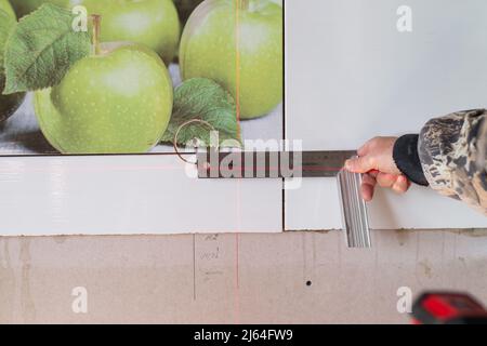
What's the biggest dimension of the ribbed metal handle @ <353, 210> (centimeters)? 12.5
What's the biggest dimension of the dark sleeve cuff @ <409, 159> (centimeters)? 7.2
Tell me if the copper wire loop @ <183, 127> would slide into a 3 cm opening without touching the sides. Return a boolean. false
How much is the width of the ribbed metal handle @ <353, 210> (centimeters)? 3.9
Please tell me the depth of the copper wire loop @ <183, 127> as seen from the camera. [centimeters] 118.3
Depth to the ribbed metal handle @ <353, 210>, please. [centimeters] 115.8
